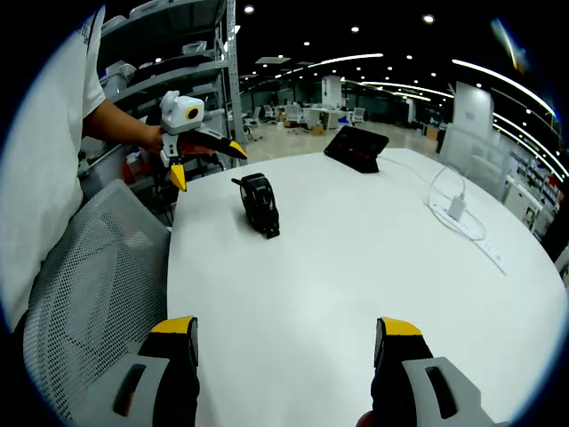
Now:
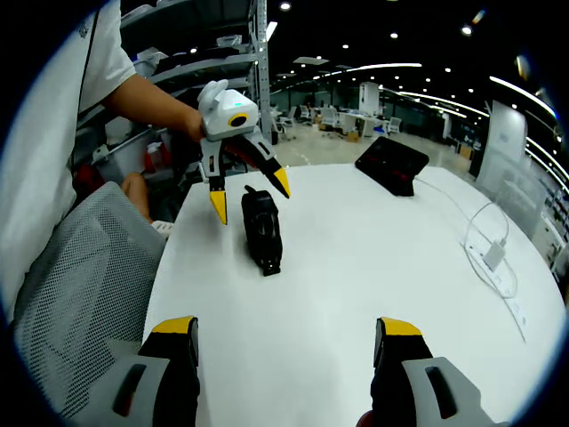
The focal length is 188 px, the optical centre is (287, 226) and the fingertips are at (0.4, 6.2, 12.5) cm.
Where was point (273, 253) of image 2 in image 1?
[272, 220]
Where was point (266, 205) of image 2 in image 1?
[261, 182]
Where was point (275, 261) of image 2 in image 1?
[274, 225]
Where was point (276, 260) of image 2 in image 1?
[275, 225]
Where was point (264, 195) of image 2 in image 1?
[257, 176]
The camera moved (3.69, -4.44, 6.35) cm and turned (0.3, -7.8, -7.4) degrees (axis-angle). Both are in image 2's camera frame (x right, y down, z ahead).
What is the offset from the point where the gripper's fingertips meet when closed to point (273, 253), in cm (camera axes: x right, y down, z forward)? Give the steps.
In image 1: (272, 220)
Lens distortion: small
With the camera's turn undone = (272, 220) rotated by (-0.3, 7.8, 7.4) degrees = (298, 221)
Disparity in y = 221 − 253 = -32 px
Pixels from centre = 221 − 226 = -5 px
Depth = (focal length × move down − pixels from centre × move ahead) ÷ disparity = (188 × (-4.44) − (-5) × 6.35) ÷ (-32) = (-834.72 − (-31.75)) ÷ (-32) = -802.97 ÷ (-32) = 25.1 cm
Right of the camera = (x − centre x) × depth ÷ focal length = (273 − 287) × 25.1 ÷ 188 = -1.9 cm
Down from the camera = (y − centre y) × depth ÷ focal length = (253 − 226) × 25.1 ÷ 188 = 3.6 cm
From the fingertips = (right, down, depth) − fingertips = (-1.9, 3.6, 25.1) − (0.4, 6.2, 12.5) = (-2.3, -2.6, 12.6) cm
Would the fingertips close on that exact spot? no
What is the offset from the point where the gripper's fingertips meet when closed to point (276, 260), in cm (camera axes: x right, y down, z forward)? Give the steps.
In image 1: (275, 225)
Lens distortion: small
With the camera's turn undone = (275, 225) rotated by (-0.3, 7.8, 7.4) degrees = (301, 226)
Disparity in y = 226 − 260 = -34 px
Pixels from centre = 226 − 226 = 0 px
Depth = (focal length × move down − pixels from centre × move ahead) ÷ disparity = (188 × (-4.44) − 0 × 6.35) ÷ (-34) = (-834.72 − 0) ÷ (-34) = -834.72 ÷ (-34) = 24.6 cm
Right of the camera = (x − centre x) × depth ÷ focal length = (276 − 287) × 24.6 ÷ 188 = -1.4 cm
Down from the camera = (y − centre y) × depth ÷ focal length = (260 − 226) × 24.6 ÷ 188 = 4.4 cm
From the fingertips = (right, down, depth) − fingertips = (-1.4, 4.4, 24.6) − (0.4, 6.2, 12.5) = (-1.8, -1.8, 12.1) cm
Would the fingertips close on that exact spot? no
